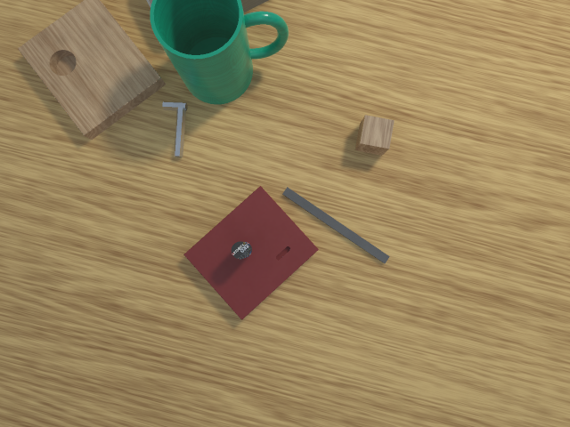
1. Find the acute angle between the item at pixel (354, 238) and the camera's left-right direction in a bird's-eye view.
Roughly 34 degrees.
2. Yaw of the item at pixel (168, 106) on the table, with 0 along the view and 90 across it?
Roughly 1 degree.
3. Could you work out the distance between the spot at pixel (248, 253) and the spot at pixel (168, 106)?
Roughly 17.2 cm.
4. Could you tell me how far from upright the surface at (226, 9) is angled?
Roughly 0 degrees.
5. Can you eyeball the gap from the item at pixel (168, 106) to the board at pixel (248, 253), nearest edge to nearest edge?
Roughly 7.5 cm.
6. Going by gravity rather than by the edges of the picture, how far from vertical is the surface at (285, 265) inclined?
Roughly 90 degrees.
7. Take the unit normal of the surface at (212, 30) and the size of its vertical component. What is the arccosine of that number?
Roughly 90 degrees.
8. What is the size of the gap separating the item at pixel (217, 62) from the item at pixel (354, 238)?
Roughly 10.5 cm.
